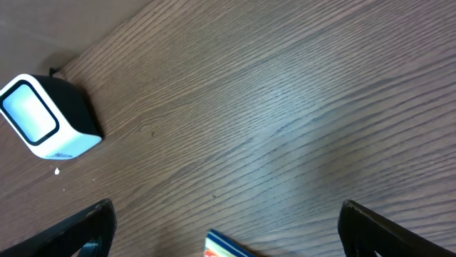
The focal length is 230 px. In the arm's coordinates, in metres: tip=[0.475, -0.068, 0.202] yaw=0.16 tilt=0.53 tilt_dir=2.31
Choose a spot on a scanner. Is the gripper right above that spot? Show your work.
Scanner: pixel (46, 118)
Spot straight below the gripper: (276, 156)
Error right in the image ≈ -0.317 m
Error up in the image ≈ 0.048 m
Image right, in the arm's axes = (cos(yaw), sin(yaw)) = (cos(0.16), sin(0.16)) = (0.987, 0.159)
Image up, in the arm's axes = (-sin(yaw), cos(yaw)) = (-0.159, 0.987)
Move = error right * image right + error up * image up = -0.317 * (0.987, 0.159) + 0.048 * (-0.159, 0.987) = (-0.321, -0.003) m
New position = tip + move = (0.475, -0.068) + (-0.321, -0.003) = (0.154, -0.071) m
Length of the move = sqrt((-0.321)^2 + (-0.003)^2) = 0.321 m
Lined up (within 0.02 m)? 0.321 >= 0.02, so no
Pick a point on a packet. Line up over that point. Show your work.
Packet: pixel (224, 246)
Spot straight below the gripper: (276, 156)
Error right in the image ≈ -0.068 m
Error up in the image ≈ -0.126 m
Image right, in the arm's axes = (cos(yaw), sin(yaw)) = (cos(0.16), sin(0.16)) = (0.987, 0.159)
Image up, in the arm's axes = (-sin(yaw), cos(yaw)) = (-0.159, 0.987)
Move = error right * image right + error up * image up = -0.068 * (0.987, 0.159) + (-0.126) * (-0.159, 0.987) = (-0.047, -0.135) m
New position = tip + move = (0.475, -0.068) + (-0.047, -0.135) = (0.428, -0.203) m
Length of the move = sqrt((-0.047)^2 + (-0.135)^2) = 0.143 m
Lined up before moving (within 0.02 m)? 0.143 >= 0.02, so no
